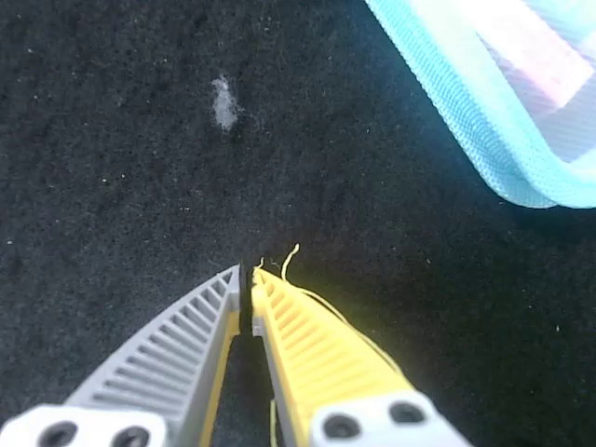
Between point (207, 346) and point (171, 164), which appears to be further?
point (171, 164)

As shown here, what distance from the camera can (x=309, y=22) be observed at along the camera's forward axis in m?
0.144

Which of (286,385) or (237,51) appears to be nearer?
(286,385)

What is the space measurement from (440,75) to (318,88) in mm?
38

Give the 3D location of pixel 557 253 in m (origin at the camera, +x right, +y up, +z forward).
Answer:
(0.089, -0.012, 0.140)

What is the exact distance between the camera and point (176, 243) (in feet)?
0.455

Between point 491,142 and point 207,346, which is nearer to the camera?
point 207,346

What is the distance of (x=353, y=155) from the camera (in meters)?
0.141

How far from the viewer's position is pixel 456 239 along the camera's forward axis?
14.0 centimetres

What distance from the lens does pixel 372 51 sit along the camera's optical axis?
0.144 meters

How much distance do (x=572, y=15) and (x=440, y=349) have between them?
120 millimetres

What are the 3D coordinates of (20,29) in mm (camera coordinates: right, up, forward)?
(-91, 64, 144)

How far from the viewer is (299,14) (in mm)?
145

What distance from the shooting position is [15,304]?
137 mm

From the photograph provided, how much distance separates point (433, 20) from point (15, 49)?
0.136 m

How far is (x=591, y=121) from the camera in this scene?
0.140 m

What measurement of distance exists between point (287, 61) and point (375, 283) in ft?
0.261

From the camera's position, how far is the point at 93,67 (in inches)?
5.62

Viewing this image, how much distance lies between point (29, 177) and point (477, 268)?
0.492ft

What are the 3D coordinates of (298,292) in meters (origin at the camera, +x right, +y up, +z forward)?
(0.003, -0.020, 0.114)

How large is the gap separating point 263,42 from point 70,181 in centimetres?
7.9
